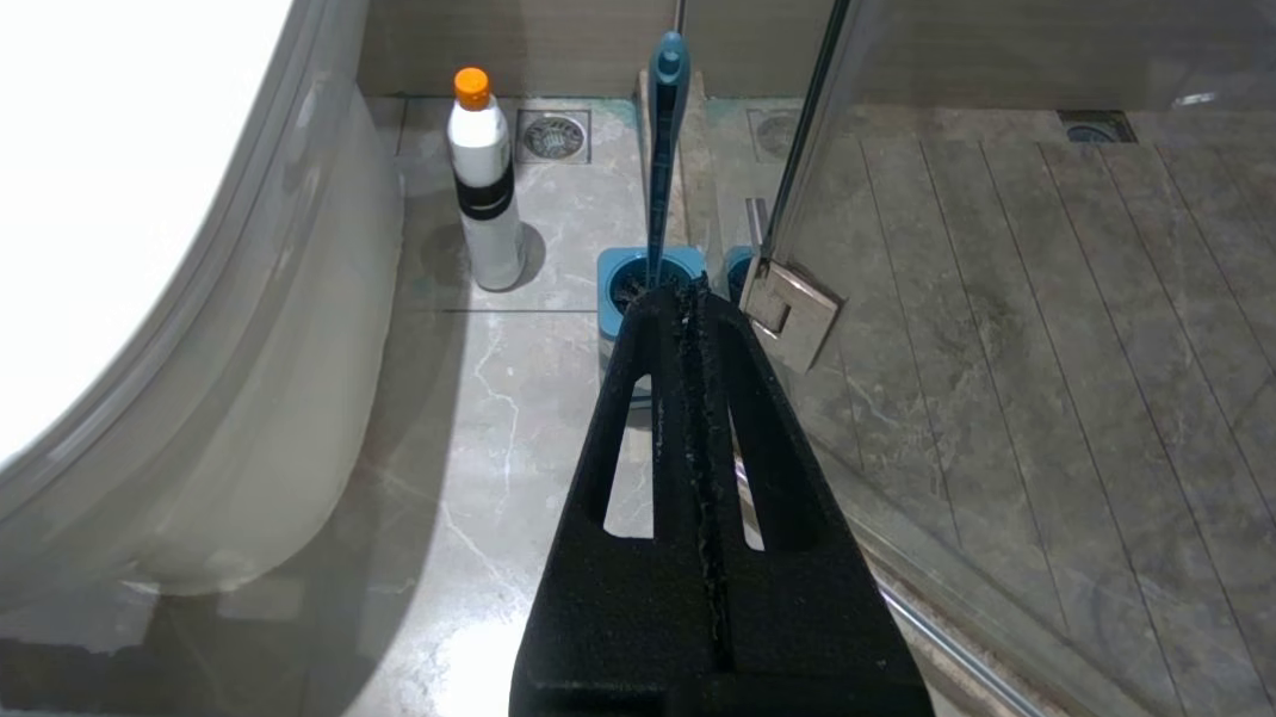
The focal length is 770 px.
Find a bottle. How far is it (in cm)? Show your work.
Location: (478, 125)
Edge pixels: (456, 183), (513, 174)
Apparent size = √((513 - 456)² + (183 - 174)²) = 58 px
Real size ≈ 5.3 cm
Distance from the camera = focal length × real size / apparent size = 770 × 5.3 / 58 = 70.4 cm
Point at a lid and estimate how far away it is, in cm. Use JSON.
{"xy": [49, 84], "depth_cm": 43.6}
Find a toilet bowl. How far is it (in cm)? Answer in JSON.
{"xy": [123, 197], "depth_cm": 38.3}
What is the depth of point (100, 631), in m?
0.673
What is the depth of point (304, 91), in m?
0.465
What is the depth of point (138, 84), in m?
0.430
